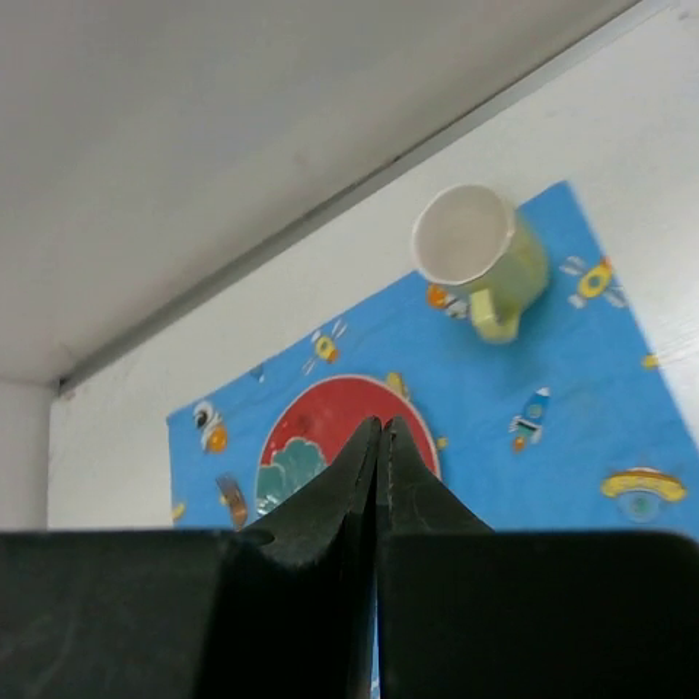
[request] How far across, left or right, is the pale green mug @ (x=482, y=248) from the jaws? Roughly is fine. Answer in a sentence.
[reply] Laterally, the pale green mug @ (x=482, y=248) lies away from the gripper tips by 68 mm to the right.
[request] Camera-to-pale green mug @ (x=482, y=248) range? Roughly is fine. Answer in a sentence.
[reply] Measured from the camera, the pale green mug @ (x=482, y=248) is 452 mm away.
